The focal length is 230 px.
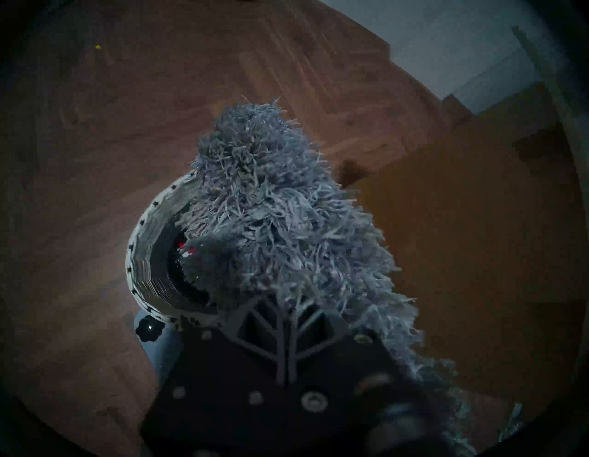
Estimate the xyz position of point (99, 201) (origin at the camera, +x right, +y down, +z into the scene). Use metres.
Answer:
(-0.570, -0.076, 0.596)

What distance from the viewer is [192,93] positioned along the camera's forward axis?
2.469 ft

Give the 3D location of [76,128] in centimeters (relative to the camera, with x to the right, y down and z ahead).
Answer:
(-69.8, -32.4, 59.0)

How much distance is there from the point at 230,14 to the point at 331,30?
0.569 m

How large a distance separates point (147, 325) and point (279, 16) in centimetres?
146.0

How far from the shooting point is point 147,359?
0.578 meters

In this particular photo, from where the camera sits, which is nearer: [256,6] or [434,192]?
[434,192]

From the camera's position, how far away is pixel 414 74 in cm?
130.6

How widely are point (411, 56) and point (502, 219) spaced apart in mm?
1491

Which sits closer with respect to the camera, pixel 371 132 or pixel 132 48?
pixel 132 48

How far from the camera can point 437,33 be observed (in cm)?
98.9

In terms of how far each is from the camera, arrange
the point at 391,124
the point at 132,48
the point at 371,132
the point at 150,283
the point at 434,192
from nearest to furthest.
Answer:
1. the point at 150,283
2. the point at 434,192
3. the point at 132,48
4. the point at 371,132
5. the point at 391,124

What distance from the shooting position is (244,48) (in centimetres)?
86.6

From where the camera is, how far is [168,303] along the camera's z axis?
0.355 meters

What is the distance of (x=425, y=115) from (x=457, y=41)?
492mm

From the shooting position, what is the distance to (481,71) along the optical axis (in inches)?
42.57

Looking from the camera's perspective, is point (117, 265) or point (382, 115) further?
point (382, 115)

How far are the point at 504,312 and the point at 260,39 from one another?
1238 mm

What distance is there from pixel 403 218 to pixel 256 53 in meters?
0.935

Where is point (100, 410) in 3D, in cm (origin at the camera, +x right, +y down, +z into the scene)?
(-57.3, 55.5, 48.8)

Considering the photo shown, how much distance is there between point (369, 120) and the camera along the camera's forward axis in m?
1.044

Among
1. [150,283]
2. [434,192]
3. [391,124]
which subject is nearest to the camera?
[150,283]

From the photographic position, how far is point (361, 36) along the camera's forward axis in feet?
3.905
